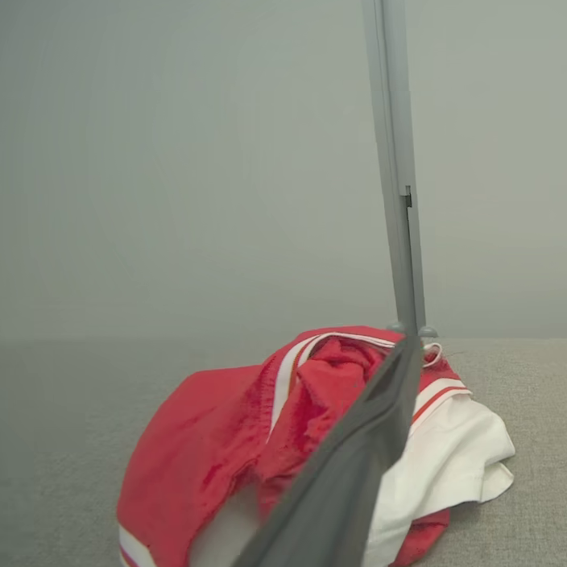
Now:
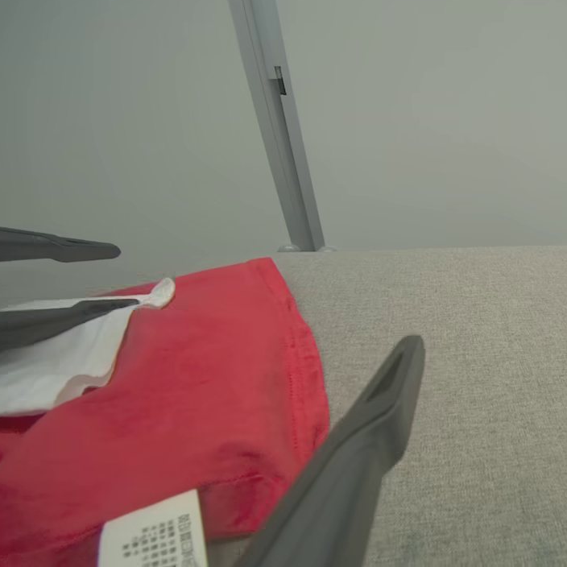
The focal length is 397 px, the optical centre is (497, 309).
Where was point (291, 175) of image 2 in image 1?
[406, 268]
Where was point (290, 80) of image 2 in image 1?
[416, 196]
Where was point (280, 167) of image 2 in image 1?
[398, 261]
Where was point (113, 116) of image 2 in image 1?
[277, 220]
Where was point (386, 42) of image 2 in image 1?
[494, 168]
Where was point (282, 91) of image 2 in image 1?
[409, 204]
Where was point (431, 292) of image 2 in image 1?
[540, 382]
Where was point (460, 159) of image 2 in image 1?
[546, 258]
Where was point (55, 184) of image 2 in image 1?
[223, 268]
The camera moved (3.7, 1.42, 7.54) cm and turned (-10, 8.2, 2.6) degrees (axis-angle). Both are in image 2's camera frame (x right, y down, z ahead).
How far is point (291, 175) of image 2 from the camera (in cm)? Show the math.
In image 1: (406, 268)
Lens distortion: small
With the camera's turn undone = (406, 268) rotated by (10, -8.2, -2.6) degrees = (336, 198)
Disparity in x = 336 - 291 = 45 px
Pixels from centre = 336 - 497 = -161 px
Depth = (focal length * move right - pixels from centre * move ahead) / disparity = (397 * 3.7 - (-161) * 7.54) / 45 = (1468.9 - (-1213.94)) / 45 = 2682.84 / 45 = 59.6 cm
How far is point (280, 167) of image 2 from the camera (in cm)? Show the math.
In image 1: (398, 261)
Lens distortion: small
With the camera's turn undone = (398, 261) rotated by (10, -8.2, -2.6) degrees = (326, 190)
Disparity in x = 326 - 280 = 46 px
Pixels from centre = 326 - 497 = -171 px
Depth = (focal length * move right - pixels from centre * move ahead) / disparity = (397 * 3.7 - (-171) * 7.54) / 46 = (1468.9 - (-1289.34)) / 46 = 2758.24 / 46 = 60.0 cm
